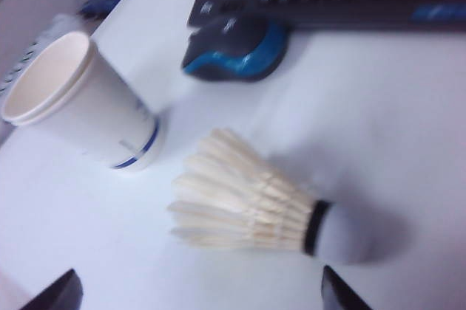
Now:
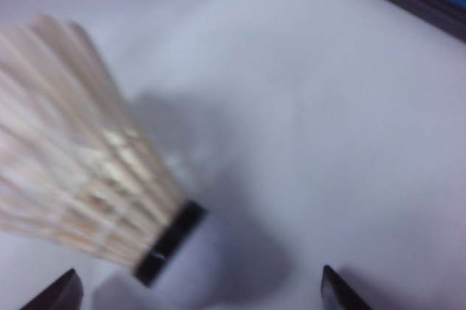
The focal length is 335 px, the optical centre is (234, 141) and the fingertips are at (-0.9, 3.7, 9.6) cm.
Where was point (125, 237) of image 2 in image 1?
[291, 226]
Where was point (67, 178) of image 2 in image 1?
[250, 200]
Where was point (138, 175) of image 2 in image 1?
[285, 190]
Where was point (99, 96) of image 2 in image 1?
[252, 157]
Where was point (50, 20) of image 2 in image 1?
[218, 130]
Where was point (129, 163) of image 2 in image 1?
[278, 185]
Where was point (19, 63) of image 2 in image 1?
[214, 152]
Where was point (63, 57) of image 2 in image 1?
[231, 145]
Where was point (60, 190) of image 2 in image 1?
[249, 207]
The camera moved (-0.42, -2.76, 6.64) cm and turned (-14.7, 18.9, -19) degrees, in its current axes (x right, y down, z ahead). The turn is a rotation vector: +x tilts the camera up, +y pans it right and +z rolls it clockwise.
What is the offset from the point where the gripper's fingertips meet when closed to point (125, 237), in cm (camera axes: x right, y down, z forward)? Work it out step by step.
In image 1: (291, 226)
Lens distortion: small
Without the rotation = (291, 226) rotated by (14.7, -18.9, 19) degrees = (165, 135)
Parallax in y = 135 - 237 = -102 px
Pixels from centre = 135 - 141 = -6 px
Depth = (focal length * move down - pixels from centre * move ahead) / parallax = (335 * (-2.76) - (-6) * 6.64) / (-102) = (-924.6 - (-39.84)) / (-102) = -884.76 / (-102) = 8.7 cm
Right of the camera = (x - centre x) * depth / focal length = (125 - 234) * 8.7 / 335 = -2.8 cm
Down from the camera = (y - centre y) * depth / focal length = (237 - 141) * 8.7 / 335 = 2.5 cm
From the fingertips = (right, down, depth) - fingertips = (-2.8, 2.5, 8.7) - (-0.9, 3.7, 9.6) = (-1.9, -1.2, -0.9) cm
Is that point where the fingertips would close? maybe
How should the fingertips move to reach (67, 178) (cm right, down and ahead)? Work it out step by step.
In image 1: (250, 200)
Lens distortion: small
Without the rotation = (250, 200) rotated by (14.7, -18.9, 19) degrees = (132, 98)
Parallax in y = 98 - 178 = -80 px
Pixels from centre = 98 - 141 = -43 px
Depth = (focal length * move down - pixels from centre * move ahead) / parallax = (335 * (-2.76) - (-43) * 6.64) / (-80) = (-924.6 - (-285.52)) / (-80) = -639.08 / (-80) = 8.0 cm
Right of the camera = (x - centre x) * depth / focal length = (67 - 234) * 8.0 / 335 = -4.0 cm
Down from the camera = (y - centre y) * depth / focal length = (178 - 141) * 8.0 / 335 = 0.9 cm
From the fingertips = (right, down, depth) - fingertips = (-4.0, 0.9, 8.0) - (-0.9, 3.7, 9.6) = (-3.1, -2.8, -1.6) cm
Is that point where the fingertips would close? no
